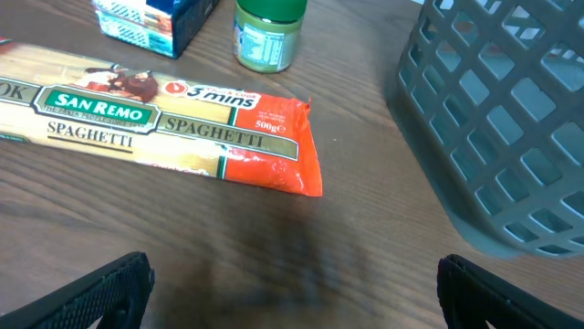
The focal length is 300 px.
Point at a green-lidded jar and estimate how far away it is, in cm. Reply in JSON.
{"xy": [268, 18], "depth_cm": 26.2}
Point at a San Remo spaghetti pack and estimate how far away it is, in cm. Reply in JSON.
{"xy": [86, 105], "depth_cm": 20.4}
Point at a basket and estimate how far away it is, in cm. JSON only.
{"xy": [491, 68], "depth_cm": 19.9}
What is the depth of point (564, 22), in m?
0.154
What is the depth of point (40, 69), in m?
0.214
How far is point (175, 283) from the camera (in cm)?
18.2
